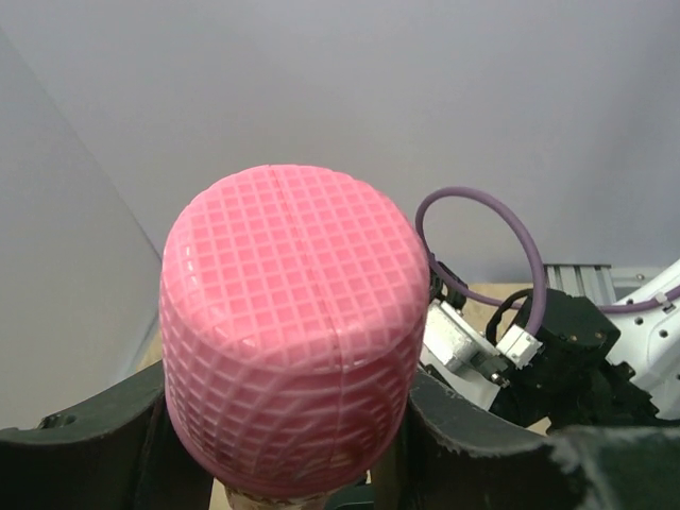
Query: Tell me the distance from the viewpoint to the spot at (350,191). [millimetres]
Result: Looks like 70 millimetres.
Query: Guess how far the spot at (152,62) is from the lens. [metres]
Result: I'd estimate 0.638 metres.
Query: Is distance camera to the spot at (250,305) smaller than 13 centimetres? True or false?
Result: true
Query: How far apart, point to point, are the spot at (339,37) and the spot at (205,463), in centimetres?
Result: Roughly 58.5 centimetres.
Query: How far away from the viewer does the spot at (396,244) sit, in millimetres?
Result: The depth is 64 millimetres.
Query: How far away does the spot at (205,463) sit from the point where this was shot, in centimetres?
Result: 7.7 centimetres, roughly.
